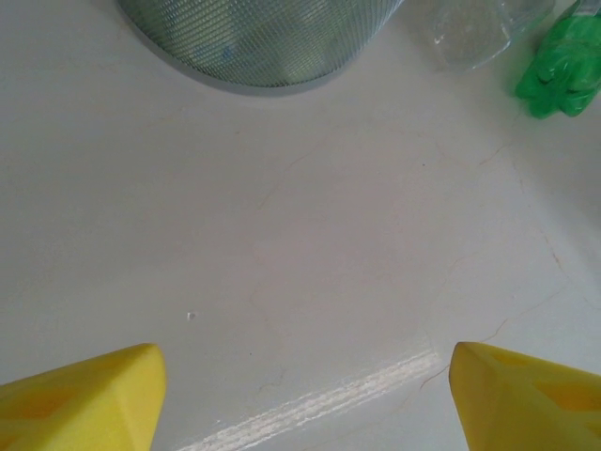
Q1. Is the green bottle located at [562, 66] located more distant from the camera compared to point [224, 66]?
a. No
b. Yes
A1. b.

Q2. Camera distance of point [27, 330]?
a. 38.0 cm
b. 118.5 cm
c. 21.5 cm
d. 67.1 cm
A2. c.

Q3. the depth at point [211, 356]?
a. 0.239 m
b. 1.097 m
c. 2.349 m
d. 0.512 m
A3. a.

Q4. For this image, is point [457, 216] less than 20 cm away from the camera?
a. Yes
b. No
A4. b.

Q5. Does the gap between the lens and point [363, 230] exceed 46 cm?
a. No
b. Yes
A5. a.

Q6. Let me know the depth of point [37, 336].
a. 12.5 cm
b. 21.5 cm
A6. b.

